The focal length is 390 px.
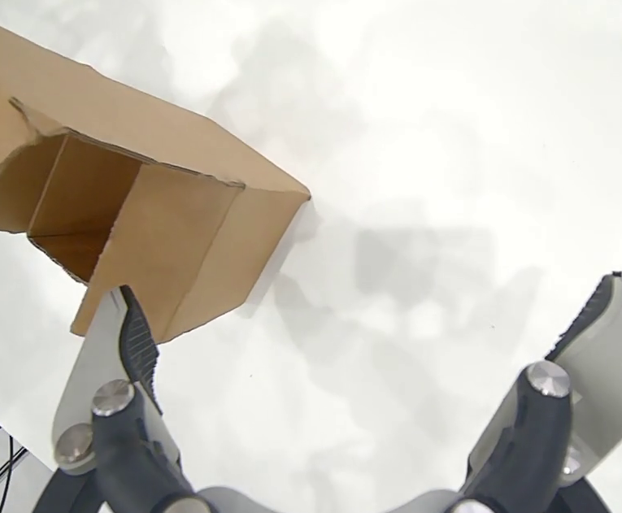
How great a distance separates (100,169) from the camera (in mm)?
181

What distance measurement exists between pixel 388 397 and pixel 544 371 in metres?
0.16

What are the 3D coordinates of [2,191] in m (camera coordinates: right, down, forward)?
(-0.125, -0.026, 0.162)

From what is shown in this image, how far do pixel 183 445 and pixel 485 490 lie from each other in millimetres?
255

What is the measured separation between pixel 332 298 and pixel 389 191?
69 millimetres

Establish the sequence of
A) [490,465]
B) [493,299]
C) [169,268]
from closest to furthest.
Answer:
[490,465] → [169,268] → [493,299]

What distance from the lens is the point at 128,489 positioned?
67 millimetres

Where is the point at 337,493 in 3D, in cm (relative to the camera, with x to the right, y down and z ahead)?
(1.4, 14.9, 23.9)

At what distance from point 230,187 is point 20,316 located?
26.2 centimetres

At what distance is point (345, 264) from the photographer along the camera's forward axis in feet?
0.73

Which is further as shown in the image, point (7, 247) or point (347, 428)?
point (7, 247)

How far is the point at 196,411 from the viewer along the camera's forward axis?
0.26 meters

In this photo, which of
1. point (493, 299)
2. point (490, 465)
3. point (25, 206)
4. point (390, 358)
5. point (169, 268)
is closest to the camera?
point (490, 465)

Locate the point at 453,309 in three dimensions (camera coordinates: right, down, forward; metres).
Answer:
(0.074, 0.029, 0.206)

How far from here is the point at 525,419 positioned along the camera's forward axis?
0.07 metres

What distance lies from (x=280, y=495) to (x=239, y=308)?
4.97 inches

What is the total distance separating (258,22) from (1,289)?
0.27 meters

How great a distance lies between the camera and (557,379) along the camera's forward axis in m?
0.07

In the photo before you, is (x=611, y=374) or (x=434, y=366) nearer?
(x=611, y=374)

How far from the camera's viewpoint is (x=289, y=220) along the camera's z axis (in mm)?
218

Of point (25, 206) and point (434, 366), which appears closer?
point (25, 206)

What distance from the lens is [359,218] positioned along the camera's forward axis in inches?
8.51

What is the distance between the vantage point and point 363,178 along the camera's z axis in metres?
0.21
